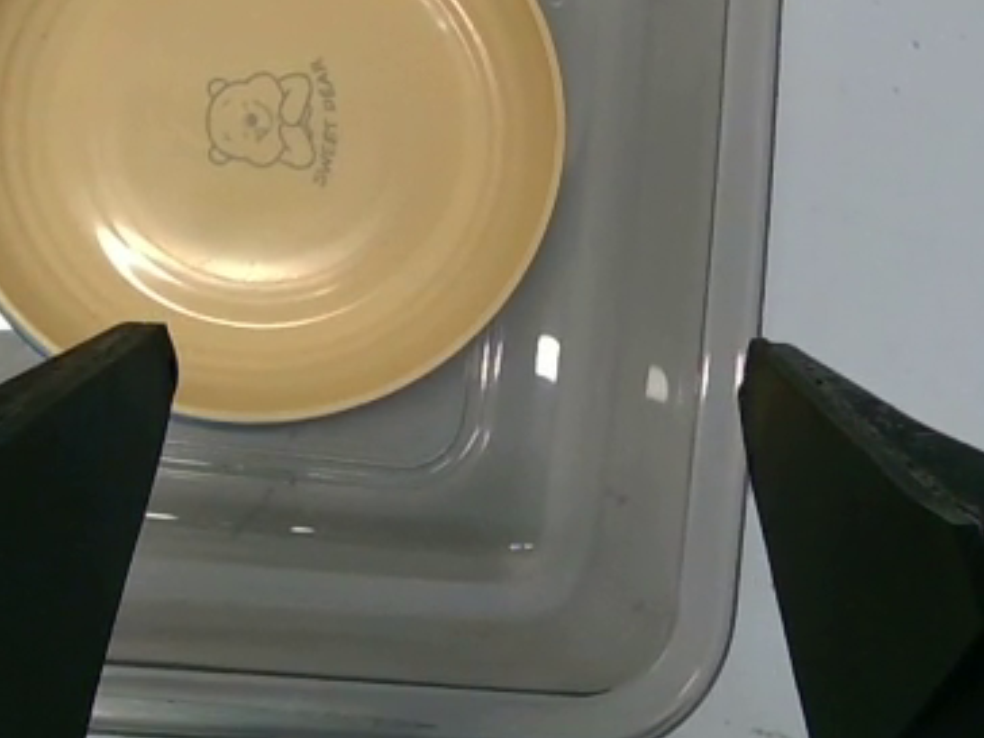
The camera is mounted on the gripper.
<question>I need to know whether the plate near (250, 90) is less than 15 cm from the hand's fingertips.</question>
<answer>no</answer>
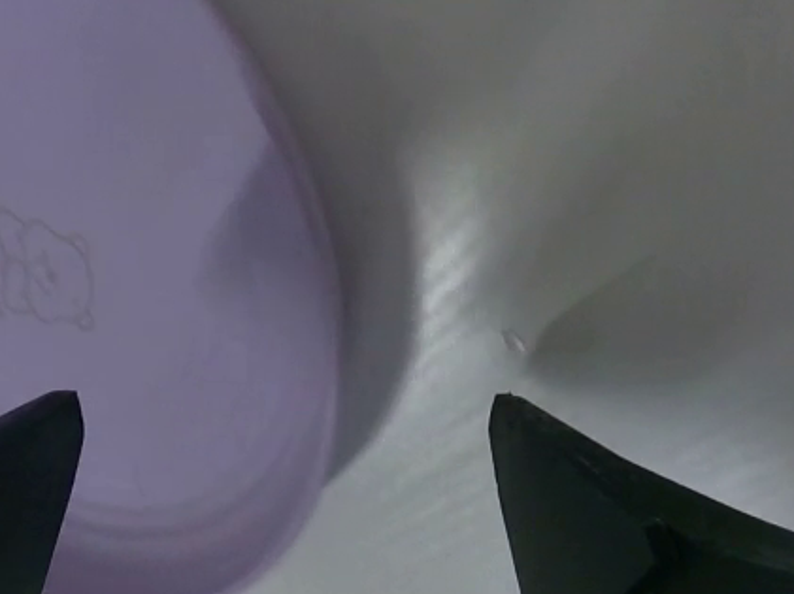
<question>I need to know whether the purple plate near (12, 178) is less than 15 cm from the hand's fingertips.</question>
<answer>yes</answer>
